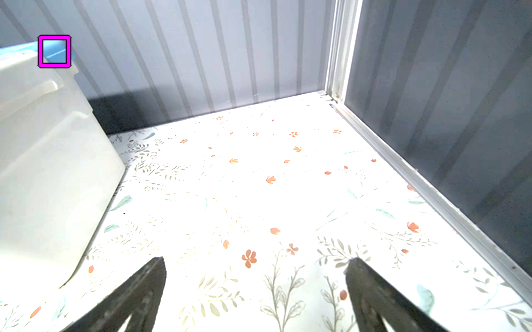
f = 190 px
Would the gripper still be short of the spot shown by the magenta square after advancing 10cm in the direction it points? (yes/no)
Yes
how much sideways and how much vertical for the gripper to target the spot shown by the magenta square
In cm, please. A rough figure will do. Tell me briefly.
Roughly 21cm left and 10cm up.
